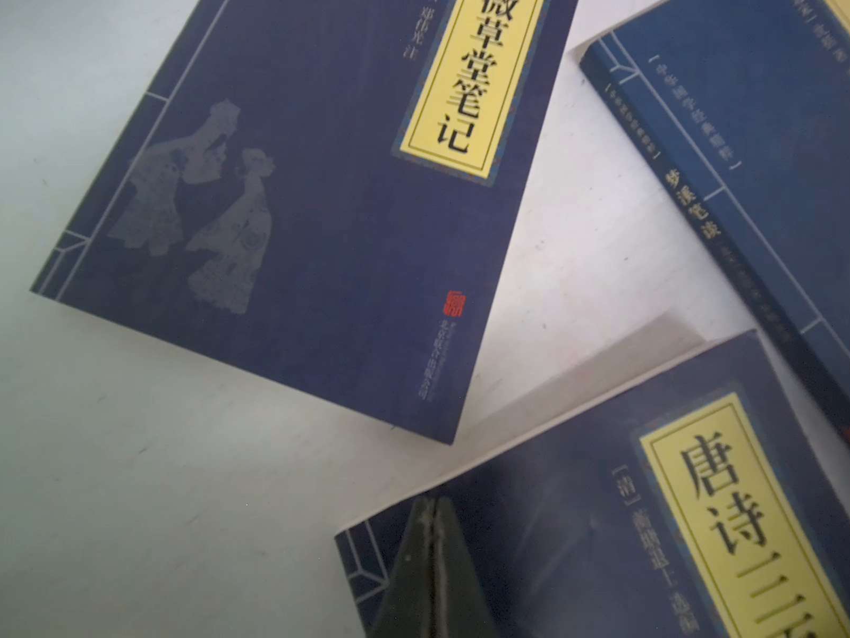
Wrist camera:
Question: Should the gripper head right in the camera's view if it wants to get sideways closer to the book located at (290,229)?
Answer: no

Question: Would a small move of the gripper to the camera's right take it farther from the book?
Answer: yes

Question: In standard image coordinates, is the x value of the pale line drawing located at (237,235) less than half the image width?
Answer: yes

